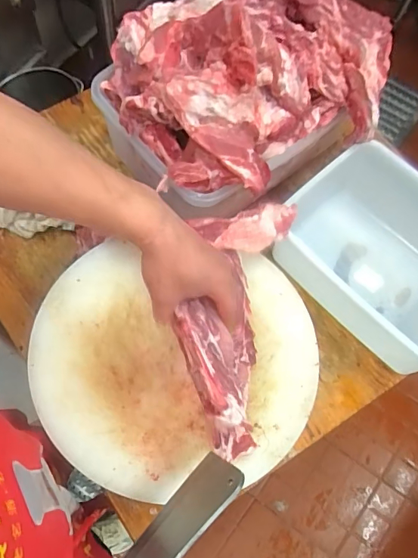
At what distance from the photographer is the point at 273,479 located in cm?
130.1

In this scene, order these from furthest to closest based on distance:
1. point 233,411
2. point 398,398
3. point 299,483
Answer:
point 398,398, point 299,483, point 233,411

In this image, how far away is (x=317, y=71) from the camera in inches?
28.50

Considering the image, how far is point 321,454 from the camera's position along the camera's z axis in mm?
1386

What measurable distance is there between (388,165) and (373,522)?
113.3 cm

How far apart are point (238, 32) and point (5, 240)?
0.477 meters

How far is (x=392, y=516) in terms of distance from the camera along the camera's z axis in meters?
1.341

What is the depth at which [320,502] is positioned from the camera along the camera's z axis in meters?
1.313

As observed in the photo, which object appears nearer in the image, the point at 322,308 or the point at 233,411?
the point at 233,411

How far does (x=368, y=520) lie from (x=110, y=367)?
3.895ft

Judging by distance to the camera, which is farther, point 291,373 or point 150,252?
point 291,373

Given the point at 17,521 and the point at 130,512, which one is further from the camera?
the point at 130,512

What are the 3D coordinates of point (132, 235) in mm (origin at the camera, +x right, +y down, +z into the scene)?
(-72, -36, 408)

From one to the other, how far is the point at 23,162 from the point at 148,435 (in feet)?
1.204

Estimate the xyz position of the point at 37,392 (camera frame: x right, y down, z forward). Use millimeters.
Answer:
(-240, 159, 563)

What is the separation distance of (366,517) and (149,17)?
1441 mm

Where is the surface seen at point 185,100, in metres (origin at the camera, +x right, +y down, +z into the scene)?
(-0.035, -0.225, 0.626)

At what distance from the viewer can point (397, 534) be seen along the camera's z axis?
4.540 ft

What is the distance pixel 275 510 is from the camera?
1261mm

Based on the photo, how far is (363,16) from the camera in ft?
2.589

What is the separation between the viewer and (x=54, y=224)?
2.451ft

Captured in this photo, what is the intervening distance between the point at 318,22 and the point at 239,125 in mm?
225

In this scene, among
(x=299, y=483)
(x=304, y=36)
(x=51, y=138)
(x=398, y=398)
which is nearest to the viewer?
(x=51, y=138)
